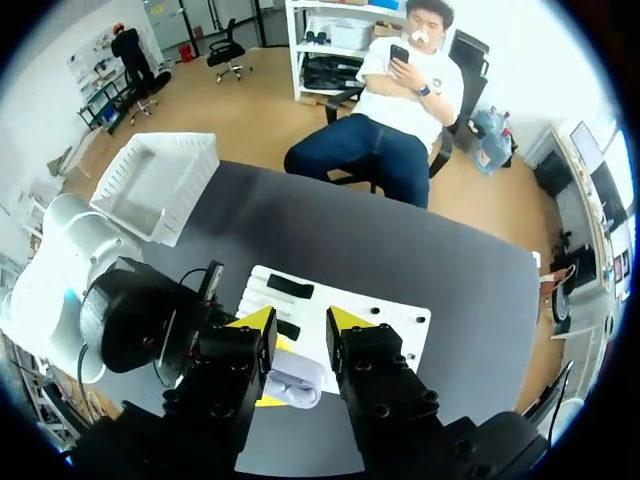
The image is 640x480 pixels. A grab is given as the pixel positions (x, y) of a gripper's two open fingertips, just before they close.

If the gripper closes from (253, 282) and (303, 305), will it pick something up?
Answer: No

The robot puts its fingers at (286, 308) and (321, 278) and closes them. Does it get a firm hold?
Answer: Yes

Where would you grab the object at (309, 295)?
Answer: [[286, 301], [295, 275]]

